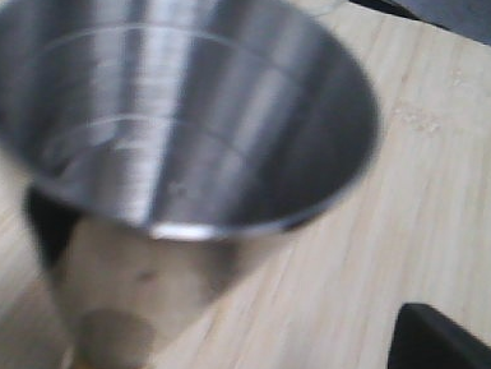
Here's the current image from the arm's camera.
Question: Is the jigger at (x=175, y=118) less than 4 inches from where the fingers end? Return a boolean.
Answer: true

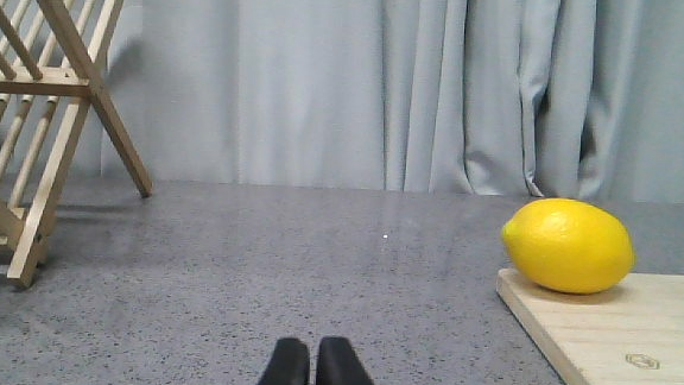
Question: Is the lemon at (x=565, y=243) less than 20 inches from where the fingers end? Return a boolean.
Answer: true

